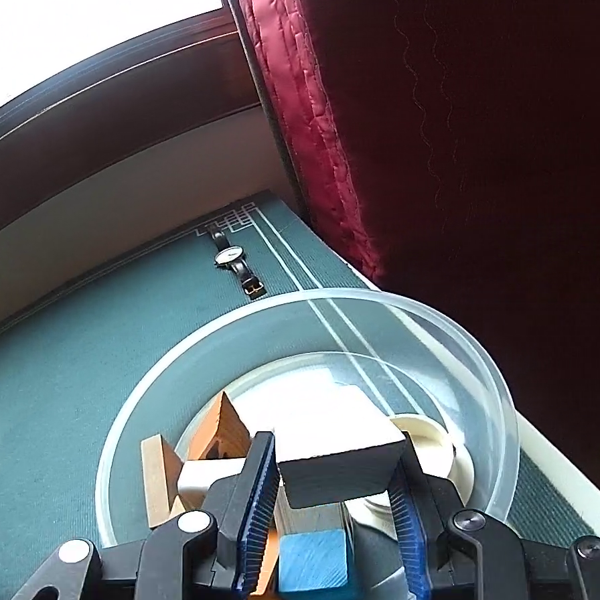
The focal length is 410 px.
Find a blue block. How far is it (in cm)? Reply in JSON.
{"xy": [317, 570], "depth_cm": 14.8}
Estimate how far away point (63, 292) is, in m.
0.469
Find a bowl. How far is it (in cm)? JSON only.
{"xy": [272, 349], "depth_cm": 29.2}
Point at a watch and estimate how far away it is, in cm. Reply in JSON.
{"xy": [231, 256], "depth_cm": 40.7}
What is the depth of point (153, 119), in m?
0.440
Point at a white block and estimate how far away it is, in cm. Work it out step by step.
Location: (339, 449)
Endpoints: (277, 459), (400, 430)
Span in the image = √((400 - 277)² + (459 - 430)²) = 126 px
True span ≈ 3.0 cm
Distance = focal length × true span / span in the image = 410 × 3.0 / 126 = 9.8 cm
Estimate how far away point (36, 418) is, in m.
0.297
